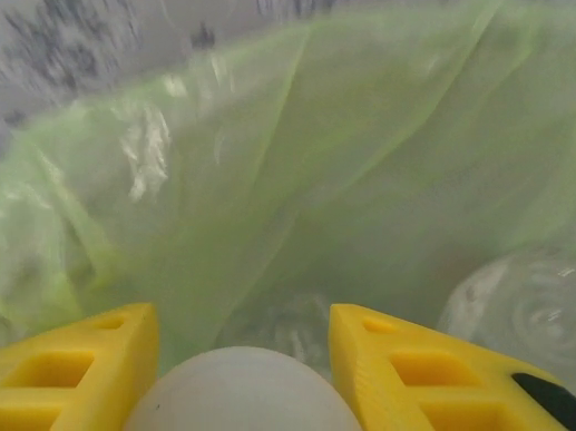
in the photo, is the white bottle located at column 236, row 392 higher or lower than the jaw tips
lower
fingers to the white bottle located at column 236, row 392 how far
approx. 22 mm
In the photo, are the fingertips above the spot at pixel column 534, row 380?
yes
